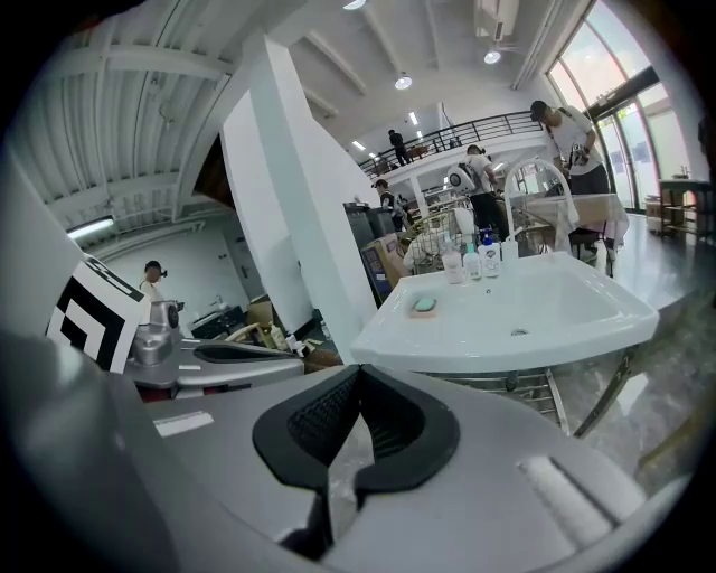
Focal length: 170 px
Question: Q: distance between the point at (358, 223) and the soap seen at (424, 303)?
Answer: Close to 101.0 centimeters.

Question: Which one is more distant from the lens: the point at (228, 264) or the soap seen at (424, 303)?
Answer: The point at (228, 264) is the more distant one.

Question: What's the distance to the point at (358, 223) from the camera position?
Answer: Approximately 137.9 centimeters.

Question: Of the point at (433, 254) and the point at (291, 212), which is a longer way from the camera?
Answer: That's the point at (433, 254).

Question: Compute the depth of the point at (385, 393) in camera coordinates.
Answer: Estimated at 7.6 centimeters.

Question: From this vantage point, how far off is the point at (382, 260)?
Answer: 116.0 centimeters.

